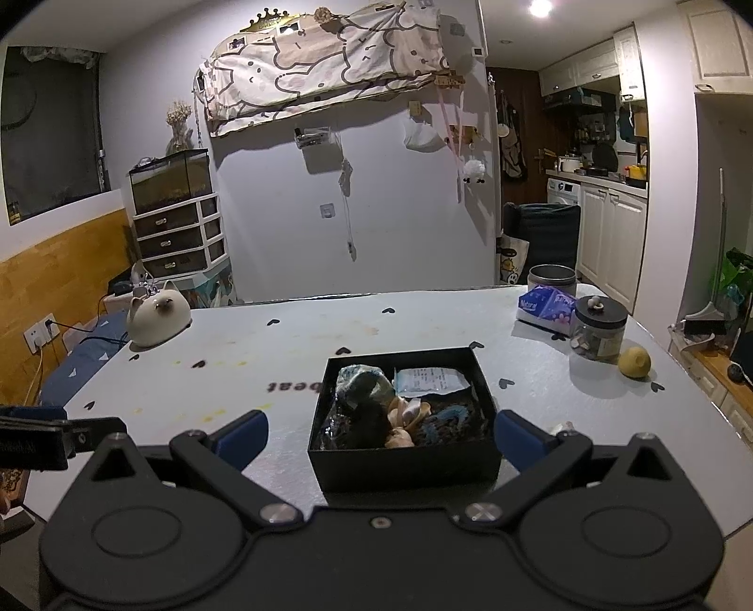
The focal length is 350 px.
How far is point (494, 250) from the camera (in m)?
1.406
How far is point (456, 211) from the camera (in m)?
1.330
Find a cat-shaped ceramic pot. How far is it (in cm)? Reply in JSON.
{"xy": [158, 319], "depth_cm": 71.0}
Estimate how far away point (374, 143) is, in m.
1.222
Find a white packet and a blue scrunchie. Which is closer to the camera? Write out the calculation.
White packet: at (430, 379), depth ≈ 45.7 cm
Blue scrunchie: at (446, 416), depth ≈ 39.0 cm
Depths: 39.0 < 45.7
Closer to the camera: blue scrunchie
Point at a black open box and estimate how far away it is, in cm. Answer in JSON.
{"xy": [404, 462], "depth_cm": 33.1}
